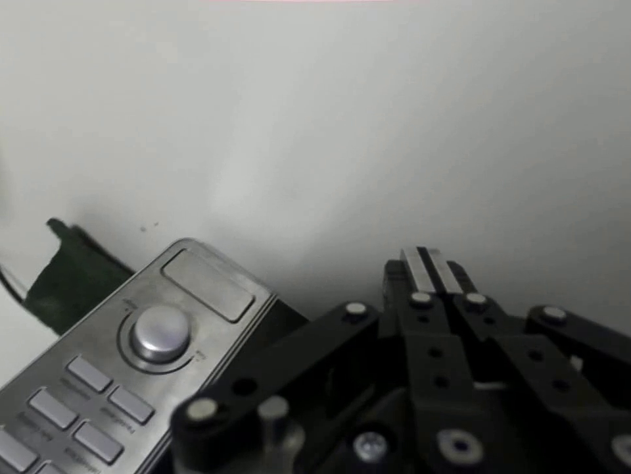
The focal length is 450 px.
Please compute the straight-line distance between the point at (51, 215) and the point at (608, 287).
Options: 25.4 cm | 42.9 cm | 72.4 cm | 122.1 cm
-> 42.9 cm
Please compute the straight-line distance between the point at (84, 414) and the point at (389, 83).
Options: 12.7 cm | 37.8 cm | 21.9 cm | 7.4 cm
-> 21.9 cm
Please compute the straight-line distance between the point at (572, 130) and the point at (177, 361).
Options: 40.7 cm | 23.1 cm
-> 23.1 cm
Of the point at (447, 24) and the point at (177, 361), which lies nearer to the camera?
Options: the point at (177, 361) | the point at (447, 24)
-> the point at (447, 24)
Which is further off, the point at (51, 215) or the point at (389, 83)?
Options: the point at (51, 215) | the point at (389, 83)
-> the point at (51, 215)
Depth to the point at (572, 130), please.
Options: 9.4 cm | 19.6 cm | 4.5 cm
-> 19.6 cm
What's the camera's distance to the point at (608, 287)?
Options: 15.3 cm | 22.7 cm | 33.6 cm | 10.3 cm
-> 22.7 cm
